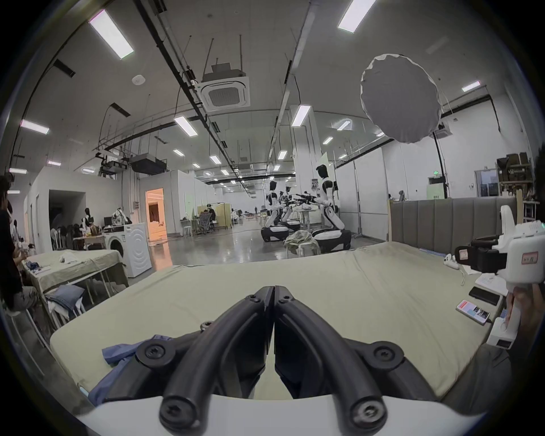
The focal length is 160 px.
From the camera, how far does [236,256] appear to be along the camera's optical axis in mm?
3159

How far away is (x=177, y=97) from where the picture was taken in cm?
373.0

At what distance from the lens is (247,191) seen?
8.428 m

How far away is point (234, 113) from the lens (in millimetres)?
5995

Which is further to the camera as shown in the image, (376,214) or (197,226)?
(197,226)

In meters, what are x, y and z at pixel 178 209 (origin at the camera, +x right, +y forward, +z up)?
(-4.276, 6.566, 0.420)

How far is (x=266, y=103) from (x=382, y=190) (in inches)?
222.42

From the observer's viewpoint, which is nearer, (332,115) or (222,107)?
(222,107)

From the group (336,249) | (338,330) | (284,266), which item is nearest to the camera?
(338,330)

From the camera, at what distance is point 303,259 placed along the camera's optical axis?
1.119 meters

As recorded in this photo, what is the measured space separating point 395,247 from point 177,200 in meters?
7.733

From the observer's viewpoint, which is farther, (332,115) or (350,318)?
(332,115)

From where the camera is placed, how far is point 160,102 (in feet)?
12.502

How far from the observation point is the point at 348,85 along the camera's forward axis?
4191 millimetres

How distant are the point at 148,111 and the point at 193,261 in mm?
5938

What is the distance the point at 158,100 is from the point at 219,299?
260.64 inches

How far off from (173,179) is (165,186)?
1.774 feet

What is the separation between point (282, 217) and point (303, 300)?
4988mm

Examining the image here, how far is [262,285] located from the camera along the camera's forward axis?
76.3 cm

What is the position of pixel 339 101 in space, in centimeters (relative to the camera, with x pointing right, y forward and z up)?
(286.1, 530.1, 502.0)

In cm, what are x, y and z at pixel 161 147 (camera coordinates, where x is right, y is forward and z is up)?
(-604.1, 686.4, 389.9)

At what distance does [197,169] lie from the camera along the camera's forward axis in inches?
323.96

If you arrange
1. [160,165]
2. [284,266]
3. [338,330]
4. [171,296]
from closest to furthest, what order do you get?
[338,330]
[171,296]
[284,266]
[160,165]
